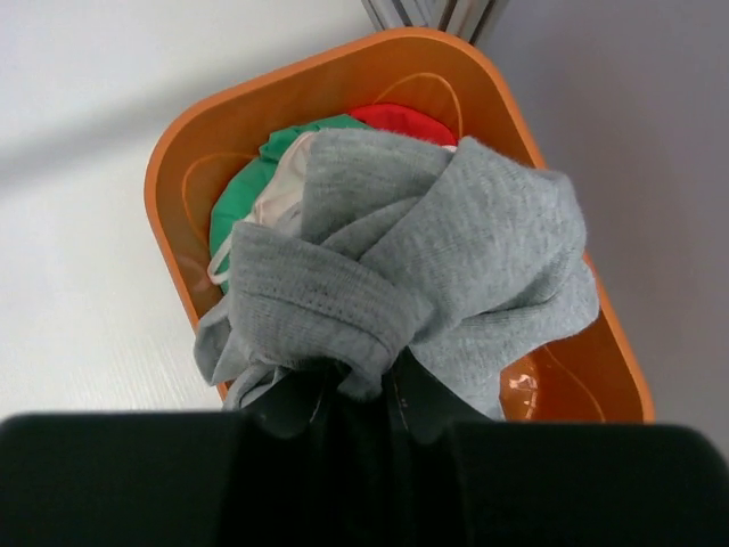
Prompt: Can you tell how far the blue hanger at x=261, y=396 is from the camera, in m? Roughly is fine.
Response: no blue hanger in view

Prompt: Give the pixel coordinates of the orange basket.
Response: x=171, y=171

